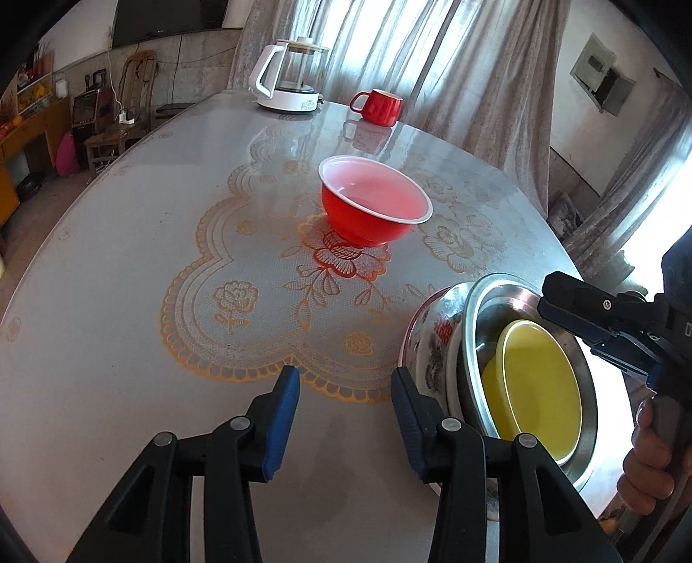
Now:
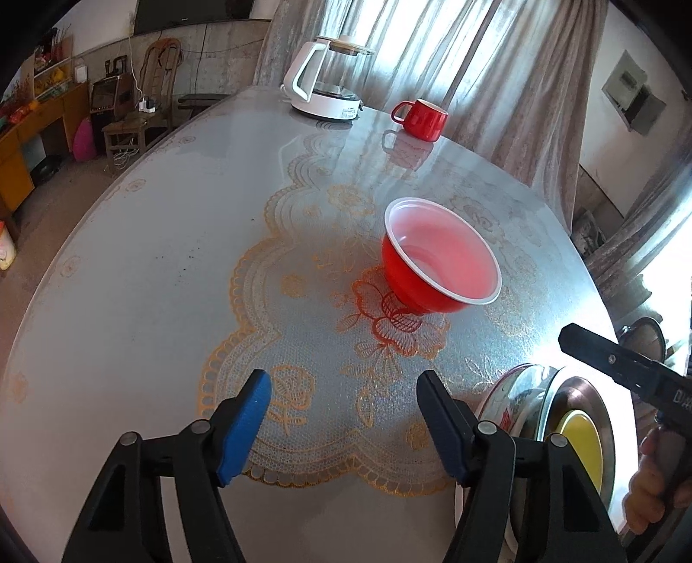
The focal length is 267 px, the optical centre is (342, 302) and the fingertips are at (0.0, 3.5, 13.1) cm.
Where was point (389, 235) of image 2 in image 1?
[324, 181]
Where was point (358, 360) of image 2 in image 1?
[299, 278]
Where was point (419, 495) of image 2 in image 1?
[363, 402]
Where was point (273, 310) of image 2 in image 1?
[229, 244]
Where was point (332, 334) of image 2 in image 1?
[277, 259]
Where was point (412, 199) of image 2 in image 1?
[347, 157]
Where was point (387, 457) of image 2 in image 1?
[326, 359]
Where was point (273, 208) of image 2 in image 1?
[235, 177]
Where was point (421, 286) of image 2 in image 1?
[355, 215]
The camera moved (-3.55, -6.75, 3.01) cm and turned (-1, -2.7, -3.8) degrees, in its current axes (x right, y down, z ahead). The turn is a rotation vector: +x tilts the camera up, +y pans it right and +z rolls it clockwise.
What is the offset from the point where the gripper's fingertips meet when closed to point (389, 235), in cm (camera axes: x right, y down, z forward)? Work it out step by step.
In image 1: (324, 181)
Lens distortion: too large to triangulate
Depth by eye: about 19.4 cm
Right of the camera: about 3.5 cm
Down from the camera: about -5.0 cm
From the fingertips = (right, down, depth) - fingertips = (3.5, -5.0, 19.4) - (0.0, 3.5, 13.1) = (3.5, -8.5, 6.3) cm
Would the fingertips close on that exact spot? no
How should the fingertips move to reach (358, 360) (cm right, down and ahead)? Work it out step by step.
In image 1: (299, 278)
Lens distortion: small
Without the rotation = (299, 278) rotated by (1, 2.7, 3.8) degrees = (314, 271)
Disparity in y = 271 - 360 = -89 px
Pixels from centre = 271 - 302 = -31 px
Depth = (focal length * move down - pixels from centre * move ahead) / disparity = (267 * (-6.75) - (-31) * 3.01) / (-89) = (-1802.25 - (-93.31)) / (-89) = -1708.94 / (-89) = 19.2 cm
Right of the camera = (x - centre x) * depth / focal length = (358 - 342) * 19.2 / 267 = 1.2 cm
Down from the camera = (y - centre y) * depth / focal length = (360 - 302) * 19.2 / 267 = 4.2 cm
From the fingertips = (right, down, depth) - fingertips = (1.2, 4.2, 19.2) - (0.0, 3.5, 13.1) = (1.2, 0.7, 6.1) cm
Would the fingertips close on that exact spot? no
